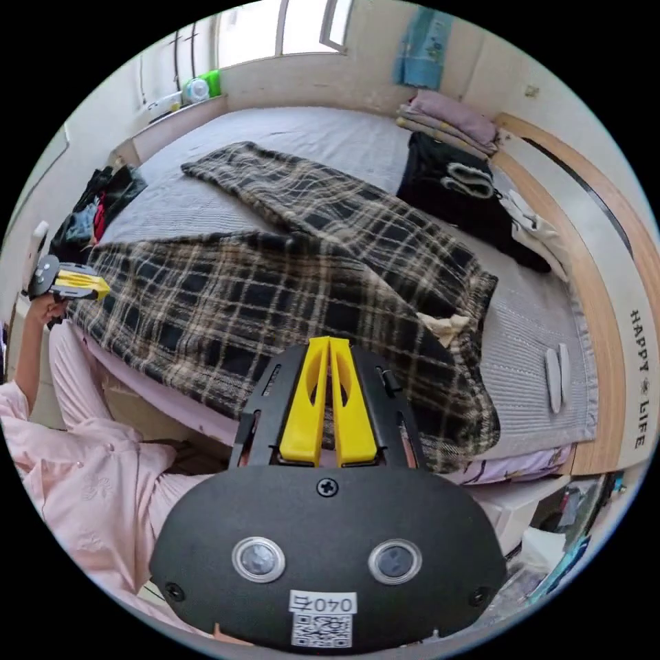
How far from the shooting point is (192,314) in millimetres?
247

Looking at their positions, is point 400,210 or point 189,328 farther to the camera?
point 400,210

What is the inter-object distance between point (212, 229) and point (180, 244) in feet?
0.23

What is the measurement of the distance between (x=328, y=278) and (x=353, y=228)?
0.400ft

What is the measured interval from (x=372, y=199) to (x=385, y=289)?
0.26 meters

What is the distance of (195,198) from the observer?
1.140 ft

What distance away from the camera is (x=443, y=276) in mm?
265

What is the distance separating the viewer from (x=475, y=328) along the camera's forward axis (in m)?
0.23

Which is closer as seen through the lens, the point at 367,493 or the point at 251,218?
the point at 367,493

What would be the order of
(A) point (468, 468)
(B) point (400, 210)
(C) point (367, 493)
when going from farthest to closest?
(B) point (400, 210) > (A) point (468, 468) > (C) point (367, 493)

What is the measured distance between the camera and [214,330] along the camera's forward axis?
9.52 inches

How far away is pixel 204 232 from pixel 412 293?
0.40 m

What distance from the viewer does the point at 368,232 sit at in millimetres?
291

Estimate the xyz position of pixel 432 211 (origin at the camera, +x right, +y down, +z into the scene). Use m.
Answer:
(0.238, -0.300, 0.363)

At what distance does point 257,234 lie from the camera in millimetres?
255

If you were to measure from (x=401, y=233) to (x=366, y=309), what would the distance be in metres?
0.17

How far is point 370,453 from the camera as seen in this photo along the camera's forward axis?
5.9cm

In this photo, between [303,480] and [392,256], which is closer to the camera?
[303,480]

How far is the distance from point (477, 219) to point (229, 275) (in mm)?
543

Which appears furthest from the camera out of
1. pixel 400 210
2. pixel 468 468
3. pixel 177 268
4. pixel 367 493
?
pixel 400 210

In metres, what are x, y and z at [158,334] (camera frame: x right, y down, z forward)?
(-0.274, -0.006, 0.231)

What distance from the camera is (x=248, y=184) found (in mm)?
353

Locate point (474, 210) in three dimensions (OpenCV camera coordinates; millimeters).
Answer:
(333, -301, 319)
